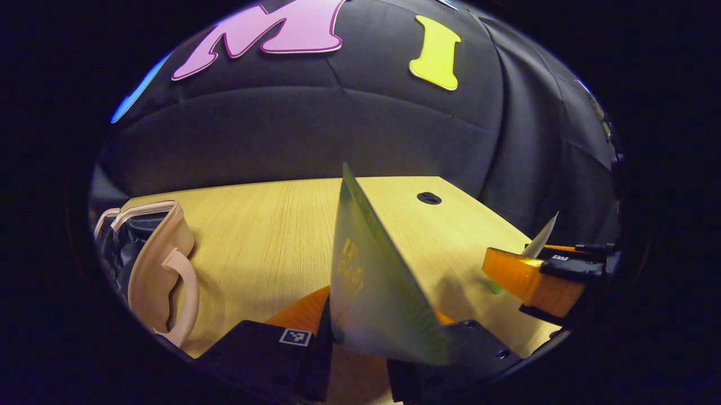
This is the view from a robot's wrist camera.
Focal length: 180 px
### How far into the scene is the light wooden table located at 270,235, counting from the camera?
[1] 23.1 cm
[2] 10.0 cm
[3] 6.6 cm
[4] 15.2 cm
[1]

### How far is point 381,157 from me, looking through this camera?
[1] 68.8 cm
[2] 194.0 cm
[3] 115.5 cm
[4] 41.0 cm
[4]

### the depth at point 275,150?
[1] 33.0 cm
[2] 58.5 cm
[1]

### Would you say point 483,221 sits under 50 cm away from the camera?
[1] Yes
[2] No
[1]

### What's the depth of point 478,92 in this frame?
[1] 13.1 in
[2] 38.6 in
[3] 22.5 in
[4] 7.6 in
[1]

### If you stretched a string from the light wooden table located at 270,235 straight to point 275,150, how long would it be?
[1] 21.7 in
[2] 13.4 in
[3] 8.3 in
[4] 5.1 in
[3]

